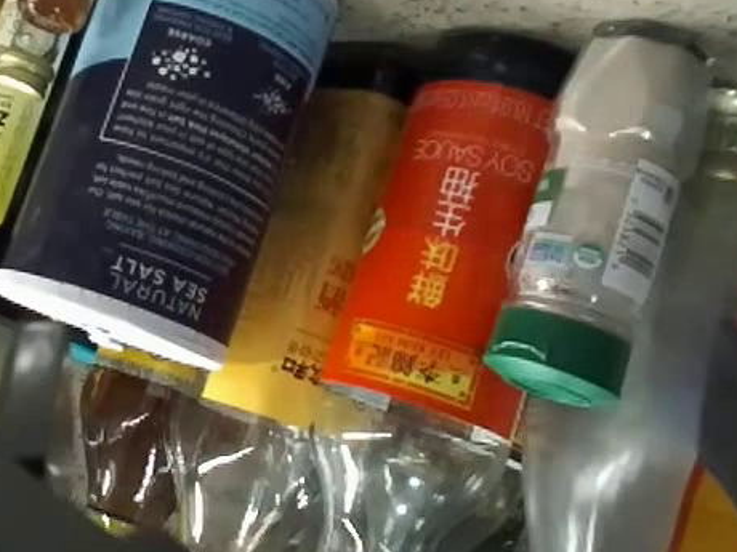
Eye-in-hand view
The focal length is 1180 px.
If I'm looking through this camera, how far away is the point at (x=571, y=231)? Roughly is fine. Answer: 374 mm
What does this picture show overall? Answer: It shows a close-up of upside-down seasoning containers and bottles packed side by side, with clear shiny plastic in front of them and dark gripper parts at the edge.
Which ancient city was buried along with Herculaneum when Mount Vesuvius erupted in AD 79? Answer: Pompeii was buried along with Herculaneum in that eruption.
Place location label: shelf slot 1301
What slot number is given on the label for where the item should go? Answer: Slot 1301
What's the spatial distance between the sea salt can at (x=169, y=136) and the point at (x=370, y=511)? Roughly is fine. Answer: 193 mm
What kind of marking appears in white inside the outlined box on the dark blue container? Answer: Clusters of white dots or crystals, with small text
